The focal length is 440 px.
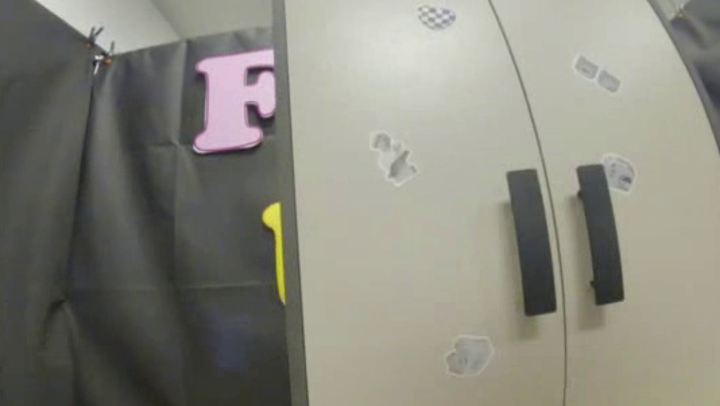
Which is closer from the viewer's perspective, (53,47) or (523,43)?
(523,43)

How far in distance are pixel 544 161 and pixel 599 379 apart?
0.938ft

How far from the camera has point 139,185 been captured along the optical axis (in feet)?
3.39

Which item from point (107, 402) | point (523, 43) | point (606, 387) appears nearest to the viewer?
point (606, 387)

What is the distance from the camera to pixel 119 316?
89.5cm

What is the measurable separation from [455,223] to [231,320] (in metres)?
0.69

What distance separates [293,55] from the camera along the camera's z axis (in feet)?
1.69

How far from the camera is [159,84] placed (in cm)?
116.4

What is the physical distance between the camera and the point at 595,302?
0.41m

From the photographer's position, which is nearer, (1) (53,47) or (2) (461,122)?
(2) (461,122)

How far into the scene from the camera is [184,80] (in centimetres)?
116.7

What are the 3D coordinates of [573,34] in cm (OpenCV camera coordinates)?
(30.1, -25.9, 50.0)

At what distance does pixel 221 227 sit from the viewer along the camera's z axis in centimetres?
101.6

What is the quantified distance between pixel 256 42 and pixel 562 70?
1.03 meters

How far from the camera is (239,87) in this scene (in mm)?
1176

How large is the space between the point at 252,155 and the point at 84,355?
73.4 centimetres

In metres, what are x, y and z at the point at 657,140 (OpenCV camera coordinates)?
(0.386, -0.090, 0.454)

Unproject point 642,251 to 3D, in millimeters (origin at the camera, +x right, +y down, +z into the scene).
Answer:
(333, 61, 423)

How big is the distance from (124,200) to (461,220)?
0.90 metres

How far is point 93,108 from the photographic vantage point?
107.0 centimetres

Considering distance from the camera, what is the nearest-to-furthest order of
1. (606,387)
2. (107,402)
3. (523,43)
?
(606,387), (523,43), (107,402)

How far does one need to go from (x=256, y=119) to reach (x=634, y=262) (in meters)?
0.99
